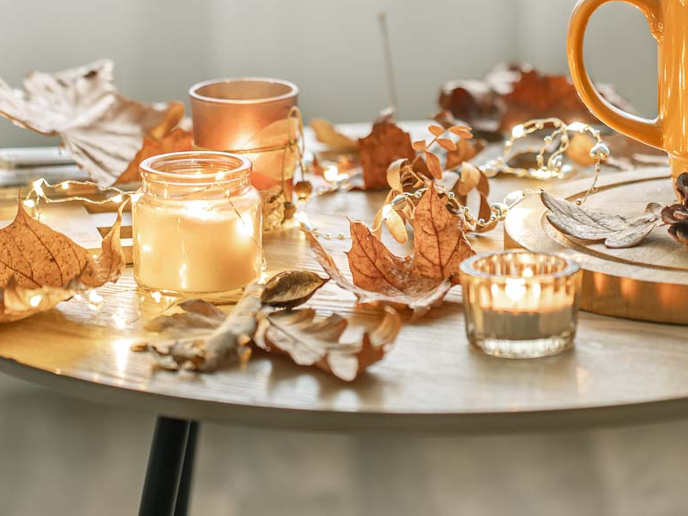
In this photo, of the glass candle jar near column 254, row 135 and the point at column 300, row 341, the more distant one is the glass candle jar near column 254, row 135.
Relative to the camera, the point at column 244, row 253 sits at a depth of 77 centimeters.
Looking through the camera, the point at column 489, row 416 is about 65 centimeters away.
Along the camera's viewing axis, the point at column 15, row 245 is 77 centimeters out.
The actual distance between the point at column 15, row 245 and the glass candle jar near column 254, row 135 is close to 15 centimeters.
